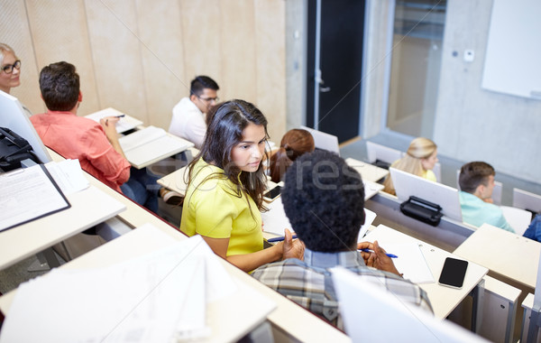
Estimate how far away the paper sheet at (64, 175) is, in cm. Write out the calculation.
Opposite edges: (53, 161), (70, 195)
Real size across the line of sight: about 11.9 cm
Size in pixels = sqrt((70 - 53)^2 + (195 - 161)^2) = 38 px
Focal length: about 440 px
Distance from the camera = focal length * real size / size in pixels = 440 * 11.9 / 38 = 137.8 cm
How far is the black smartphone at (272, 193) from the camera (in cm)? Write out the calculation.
Opposite edges: (265, 200), (281, 188)
Real size across the line of sight: about 11.8 cm
Size in pixels = sqrt((281 - 265)^2 + (200 - 188)^2) = 20 px
Distance from the camera = focal length * real size / size in pixels = 440 * 11.8 / 20 = 259.6 cm
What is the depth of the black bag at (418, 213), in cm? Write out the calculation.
Opposite edges: (400, 203), (441, 219)
Real size across the line of sight: about 26.8 cm
Size in pixels = sqrt((441 - 400)^2 + (219 - 203)^2) = 44 px
Distance from the camera = focal length * real size / size in pixels = 440 * 26.8 / 44 = 268.0 cm
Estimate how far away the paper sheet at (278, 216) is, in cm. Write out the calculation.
Opposite edges: (269, 203), (282, 236)
Real size across the line of sight: about 17.3 cm
Size in pixels = sqrt((282 - 269)^2 + (236 - 203)^2) = 35 px
Distance from the camera = focal length * real size / size in pixels = 440 * 17.3 / 35 = 217.5 cm
